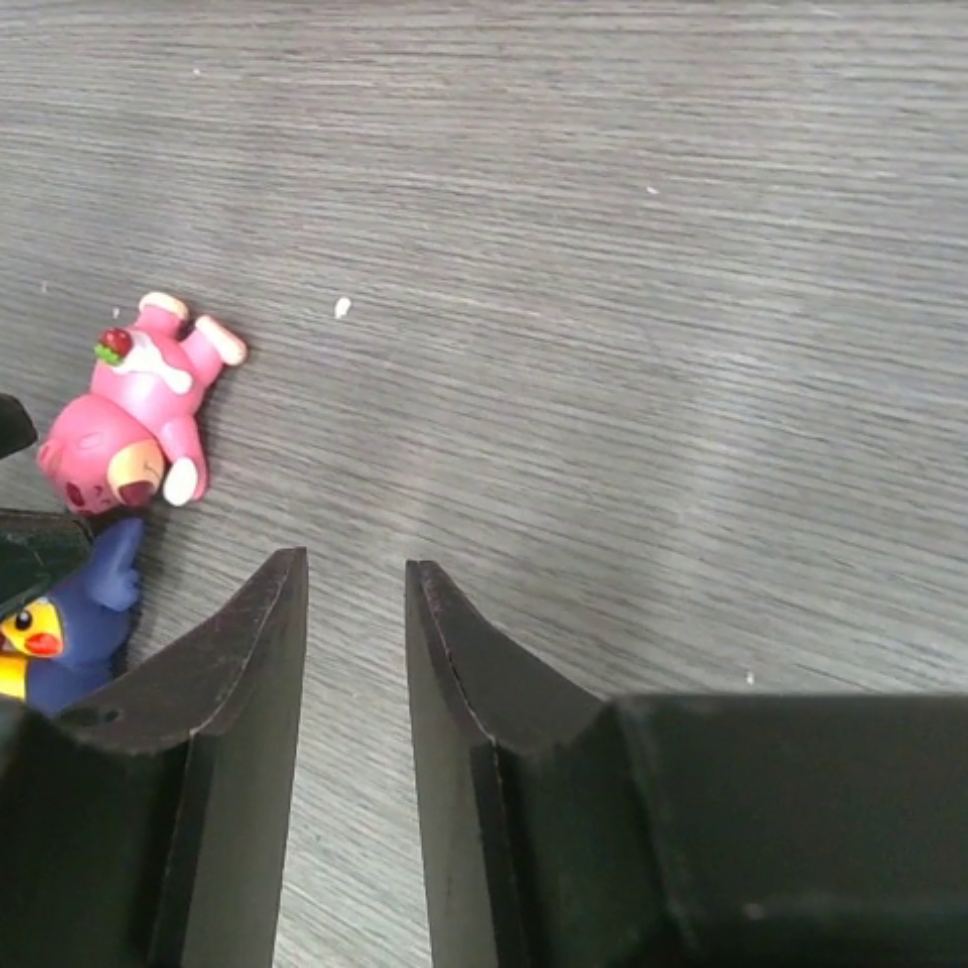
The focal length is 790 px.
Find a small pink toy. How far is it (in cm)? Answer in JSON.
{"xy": [113, 438], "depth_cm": 19.9}
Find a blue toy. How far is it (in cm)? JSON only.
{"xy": [69, 634], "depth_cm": 20.7}
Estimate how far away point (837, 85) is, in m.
0.166
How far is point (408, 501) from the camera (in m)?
0.201
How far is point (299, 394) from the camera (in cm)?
21.7
